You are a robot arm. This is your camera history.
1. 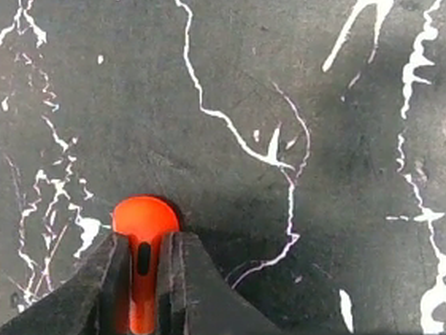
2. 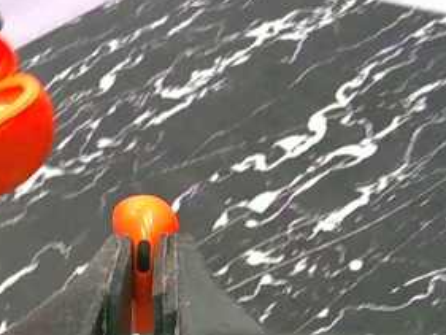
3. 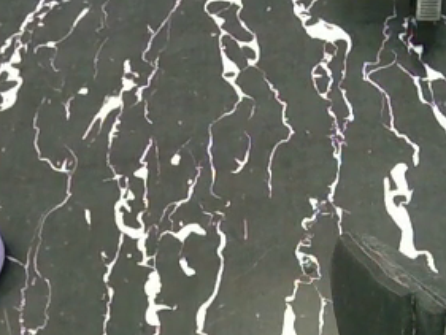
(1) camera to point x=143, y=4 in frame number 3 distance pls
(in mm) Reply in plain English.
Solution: I'd say 437 mm.
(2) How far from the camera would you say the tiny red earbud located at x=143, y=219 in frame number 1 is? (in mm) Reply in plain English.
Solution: 149 mm or so.
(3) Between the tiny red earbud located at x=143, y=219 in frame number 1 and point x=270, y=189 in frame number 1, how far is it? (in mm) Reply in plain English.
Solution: Close to 31 mm.
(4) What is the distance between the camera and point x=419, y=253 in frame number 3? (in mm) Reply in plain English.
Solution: Its depth is about 299 mm.
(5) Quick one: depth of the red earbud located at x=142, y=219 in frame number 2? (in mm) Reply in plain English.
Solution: 147 mm or so.
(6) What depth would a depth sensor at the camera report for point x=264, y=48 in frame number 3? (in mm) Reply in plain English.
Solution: Somewhere near 390 mm.
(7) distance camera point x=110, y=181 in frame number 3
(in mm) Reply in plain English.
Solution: Somewhere near 360 mm.
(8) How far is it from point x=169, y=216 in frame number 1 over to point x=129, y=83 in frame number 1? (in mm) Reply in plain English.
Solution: Around 35 mm.
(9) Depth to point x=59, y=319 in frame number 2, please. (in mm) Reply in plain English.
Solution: Its depth is about 88 mm.
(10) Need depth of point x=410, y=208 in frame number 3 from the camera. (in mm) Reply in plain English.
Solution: Close to 313 mm.
